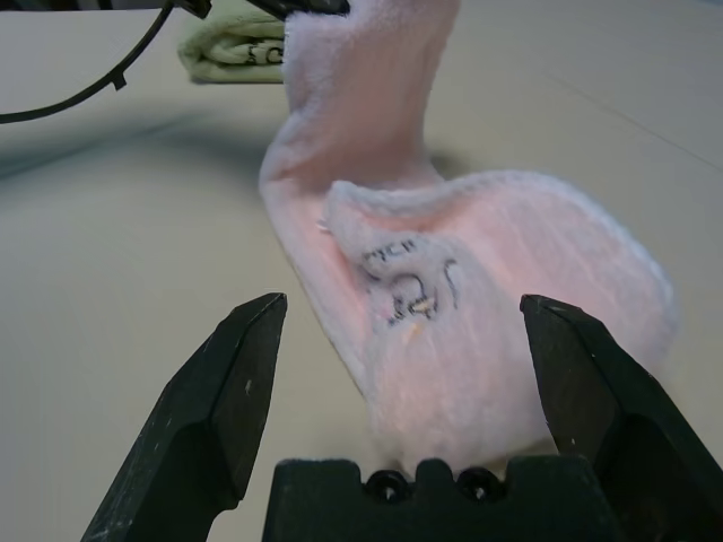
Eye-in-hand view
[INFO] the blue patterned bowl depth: no blue patterned bowl in view
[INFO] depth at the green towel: 44.7 centimetres
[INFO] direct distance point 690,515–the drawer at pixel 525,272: no drawer in this image
